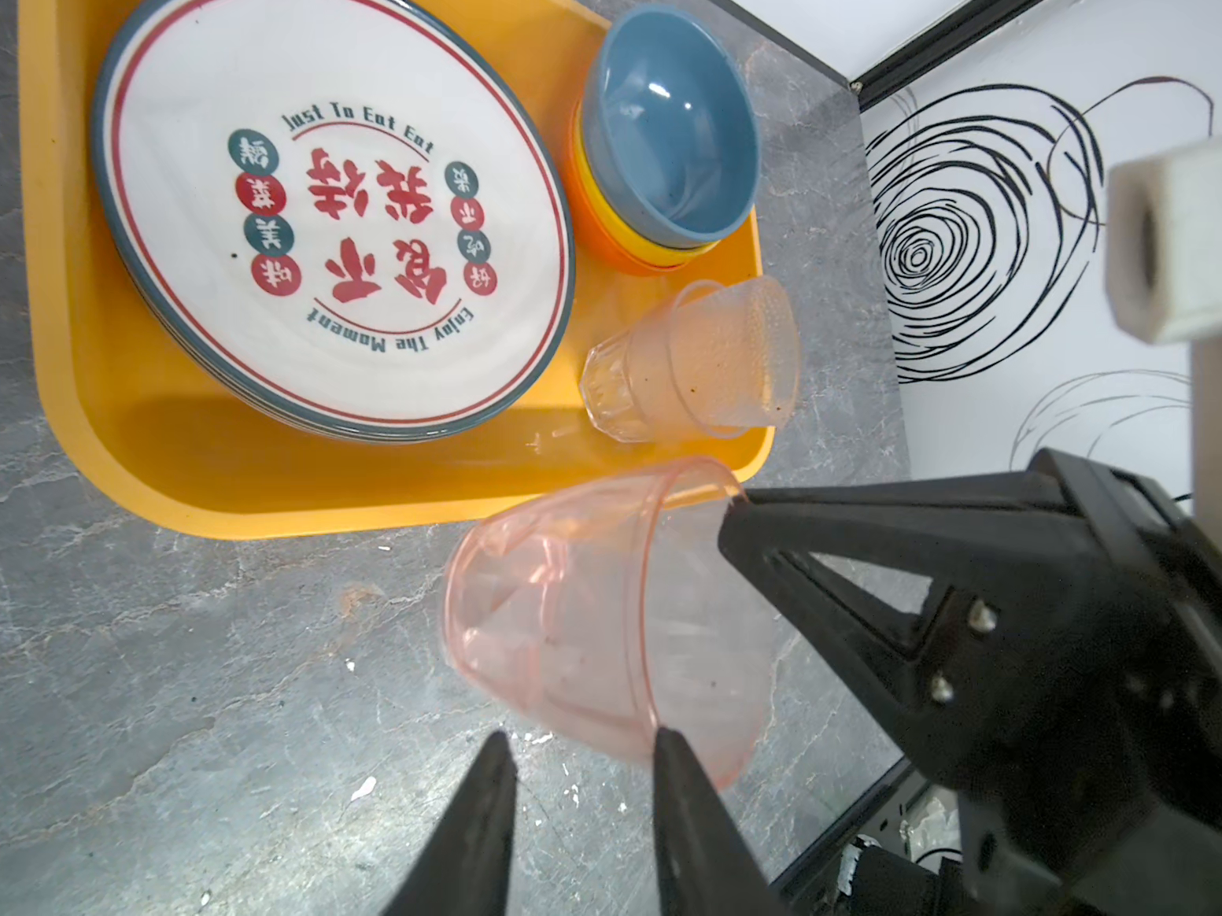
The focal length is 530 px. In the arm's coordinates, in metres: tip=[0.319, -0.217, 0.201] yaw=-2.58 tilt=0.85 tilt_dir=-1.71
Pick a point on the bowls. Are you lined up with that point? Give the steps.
Bowls: pixel (662, 150)
Going straight down, the gripper lands at: (332, 621)
Error right in the picture: about 0.154 m
Error up in the picture: about 0.254 m
Picture right, in the arm's axes = (cos(yaw), sin(yaw)) = (cos(-2.58), sin(-2.58)) = (-0.846, -0.533)
Picture up, in the arm's axes = (-sin(yaw), cos(yaw)) = (0.533, -0.846)
Move = error right * picture right + error up * picture up = 0.154 * (-0.846, -0.533) + 0.254 * (0.533, -0.846) = (0.005, -0.297) m
New position = tip + move = (0.319, -0.217) + (0.005, -0.297) = (0.324, -0.514) m
Length of the move = sqrt(0.005^2 + (-0.297)^2) = 0.297 m
Lined up (within 0.02 m)? 0.297 >= 0.02, so no
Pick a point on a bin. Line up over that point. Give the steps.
Bin: pixel (83, 396)
Going straight down, the gripper lands at: (332, 621)
Error right in the picture: about -0.087 m
Error up in the picture: about 0.075 m
Picture right, in the arm's axes = (cos(yaw), sin(yaw)) = (cos(-2.58), sin(-2.58)) = (-0.846, -0.533)
Picture up, in the arm's axes = (-sin(yaw), cos(yaw)) = (0.533, -0.846)
Move = error right * picture right + error up * picture up = -0.087 * (-0.846, -0.533) + 0.075 * (0.533, -0.846) = (0.114, -0.017) m
New position = tip + move = (0.319, -0.217) + (0.114, -0.017) = (0.433, -0.234) m
Length of the move = sqrt(0.114^2 + (-0.017)^2) = 0.115 m
Already lined up (within 0.02 m)? 0.115 >= 0.02, so no
